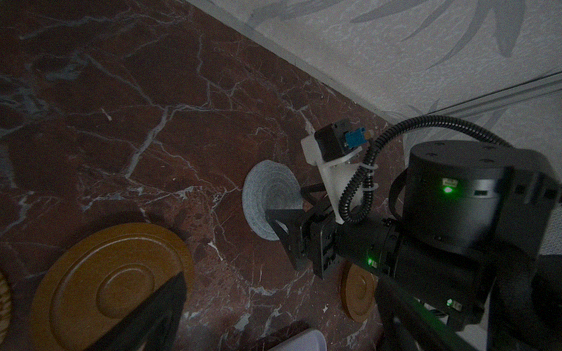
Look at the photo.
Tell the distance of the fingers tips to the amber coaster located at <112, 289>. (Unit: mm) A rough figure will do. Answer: 167 mm.
